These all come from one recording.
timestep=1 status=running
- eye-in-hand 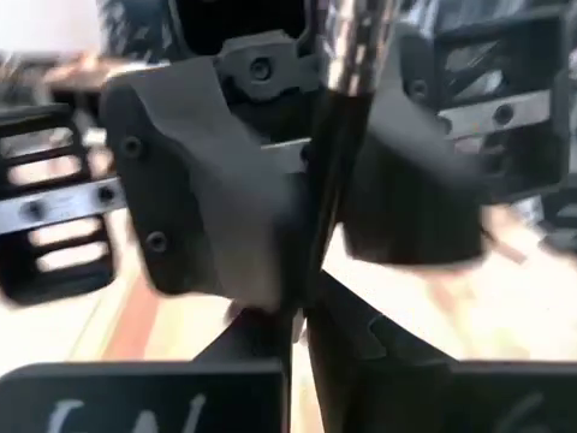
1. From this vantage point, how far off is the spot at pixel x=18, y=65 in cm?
155.4 cm.
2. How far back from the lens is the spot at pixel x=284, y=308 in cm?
7.8 cm.
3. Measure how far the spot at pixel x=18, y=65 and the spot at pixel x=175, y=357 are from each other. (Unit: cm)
181.7 cm.
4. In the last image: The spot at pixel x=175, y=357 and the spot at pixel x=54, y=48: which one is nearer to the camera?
The spot at pixel x=175, y=357.
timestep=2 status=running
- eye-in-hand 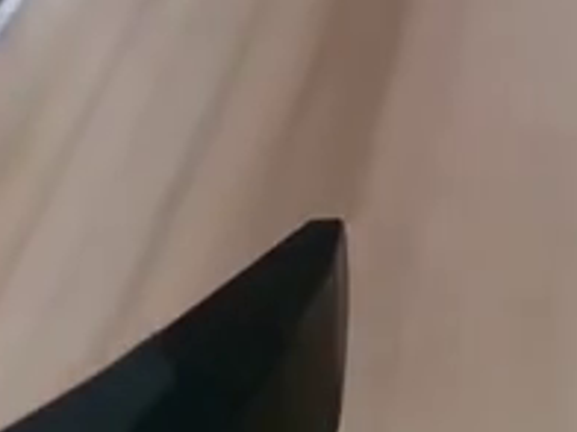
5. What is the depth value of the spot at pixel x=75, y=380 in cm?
23.5 cm.
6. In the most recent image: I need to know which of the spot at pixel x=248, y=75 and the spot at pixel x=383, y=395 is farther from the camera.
The spot at pixel x=248, y=75.
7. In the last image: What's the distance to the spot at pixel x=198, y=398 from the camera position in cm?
7.0 cm.
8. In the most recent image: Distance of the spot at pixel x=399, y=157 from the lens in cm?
26.1 cm.
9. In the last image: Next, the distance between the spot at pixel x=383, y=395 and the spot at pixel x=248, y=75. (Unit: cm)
11.8 cm.
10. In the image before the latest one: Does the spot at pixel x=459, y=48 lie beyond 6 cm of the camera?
Yes.
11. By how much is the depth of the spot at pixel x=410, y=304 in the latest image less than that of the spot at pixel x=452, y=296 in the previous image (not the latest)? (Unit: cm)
13.9 cm.
